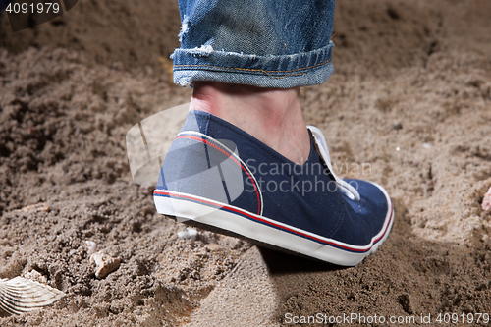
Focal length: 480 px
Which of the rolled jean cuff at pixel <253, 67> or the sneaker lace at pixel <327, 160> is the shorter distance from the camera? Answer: the rolled jean cuff
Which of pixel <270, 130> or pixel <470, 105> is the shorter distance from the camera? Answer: pixel <270, 130>
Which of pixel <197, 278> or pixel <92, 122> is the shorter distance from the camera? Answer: pixel <197, 278>
